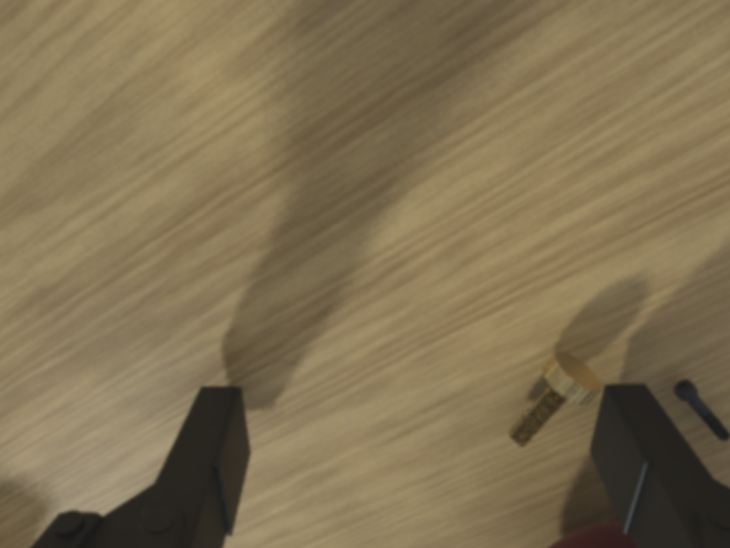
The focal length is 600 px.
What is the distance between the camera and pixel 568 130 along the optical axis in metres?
0.11

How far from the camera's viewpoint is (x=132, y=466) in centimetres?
15.4

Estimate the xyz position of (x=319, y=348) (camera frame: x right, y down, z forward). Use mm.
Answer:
(-10, 17, 134)

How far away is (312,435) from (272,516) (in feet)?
0.11

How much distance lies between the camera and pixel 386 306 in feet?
0.42

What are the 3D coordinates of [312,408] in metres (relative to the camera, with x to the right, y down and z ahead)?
(-0.012, 0.032, 0.144)

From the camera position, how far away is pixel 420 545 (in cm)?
17.0

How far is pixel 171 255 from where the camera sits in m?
0.12

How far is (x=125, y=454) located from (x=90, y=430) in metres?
0.01

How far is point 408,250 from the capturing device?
0.399ft

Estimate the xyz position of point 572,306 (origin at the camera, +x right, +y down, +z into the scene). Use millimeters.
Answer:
(45, 7, 128)

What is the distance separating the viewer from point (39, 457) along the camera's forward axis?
15.2cm

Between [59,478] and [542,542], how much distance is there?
13.1 cm

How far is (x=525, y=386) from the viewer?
0.459ft

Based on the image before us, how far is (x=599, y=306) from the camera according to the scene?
12.8 centimetres

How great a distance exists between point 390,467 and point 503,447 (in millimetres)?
29

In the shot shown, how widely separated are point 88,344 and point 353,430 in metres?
0.06
